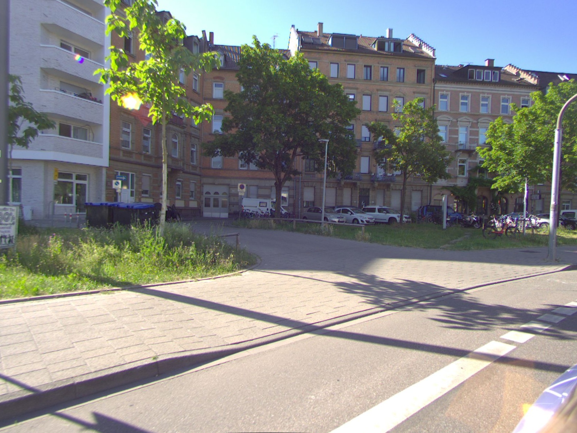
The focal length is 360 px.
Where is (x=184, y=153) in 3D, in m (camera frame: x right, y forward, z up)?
(-10.45, 35.41, 6.07)

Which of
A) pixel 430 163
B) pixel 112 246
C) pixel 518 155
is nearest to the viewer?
pixel 112 246

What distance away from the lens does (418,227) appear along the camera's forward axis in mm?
25360

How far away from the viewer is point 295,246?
42.0 feet

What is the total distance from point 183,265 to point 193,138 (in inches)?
1234

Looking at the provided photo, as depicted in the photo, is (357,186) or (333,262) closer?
(333,262)

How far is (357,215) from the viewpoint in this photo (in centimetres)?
2788

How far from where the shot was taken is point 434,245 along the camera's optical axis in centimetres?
1439

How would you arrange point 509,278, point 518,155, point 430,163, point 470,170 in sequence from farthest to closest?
point 470,170 → point 430,163 → point 518,155 → point 509,278

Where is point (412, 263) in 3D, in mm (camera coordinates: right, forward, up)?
(3372, 9986, -1225)

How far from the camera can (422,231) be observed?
21545mm

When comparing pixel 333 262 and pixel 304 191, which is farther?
pixel 304 191

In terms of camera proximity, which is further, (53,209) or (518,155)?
(53,209)

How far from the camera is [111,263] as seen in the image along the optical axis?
7.31 meters

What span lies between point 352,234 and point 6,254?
44.4 ft

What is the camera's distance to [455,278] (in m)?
8.38

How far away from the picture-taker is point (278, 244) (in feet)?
43.6

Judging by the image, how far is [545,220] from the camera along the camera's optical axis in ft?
86.5

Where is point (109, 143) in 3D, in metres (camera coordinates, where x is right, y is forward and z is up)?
(-13.51, 26.28, 5.32)

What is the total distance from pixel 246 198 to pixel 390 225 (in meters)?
14.9

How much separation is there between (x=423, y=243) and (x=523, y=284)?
662 centimetres

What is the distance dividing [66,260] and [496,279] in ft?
31.5

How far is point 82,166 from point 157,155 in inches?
276
